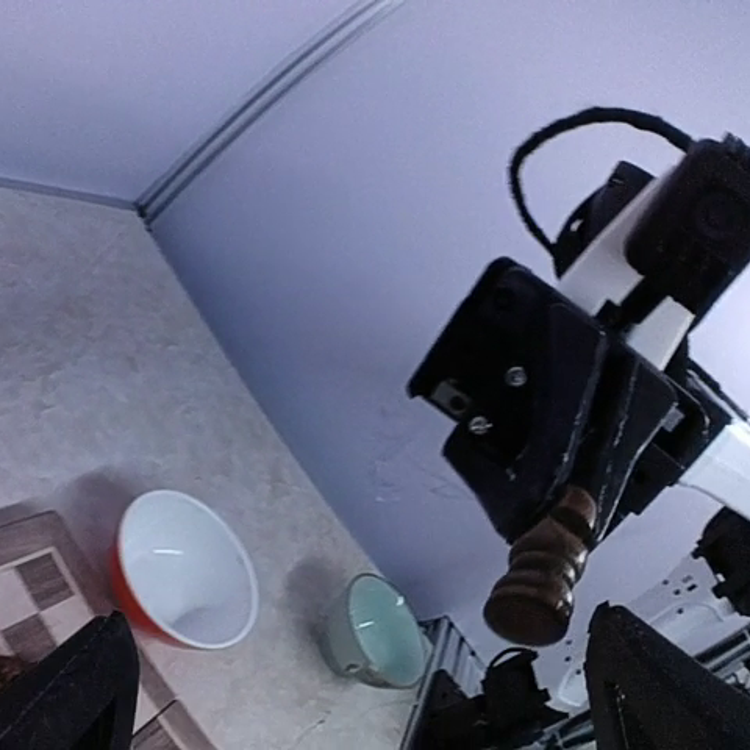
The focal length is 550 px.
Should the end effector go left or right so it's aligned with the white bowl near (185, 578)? left
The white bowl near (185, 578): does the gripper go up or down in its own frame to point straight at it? down
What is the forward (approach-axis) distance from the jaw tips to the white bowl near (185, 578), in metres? 0.211m
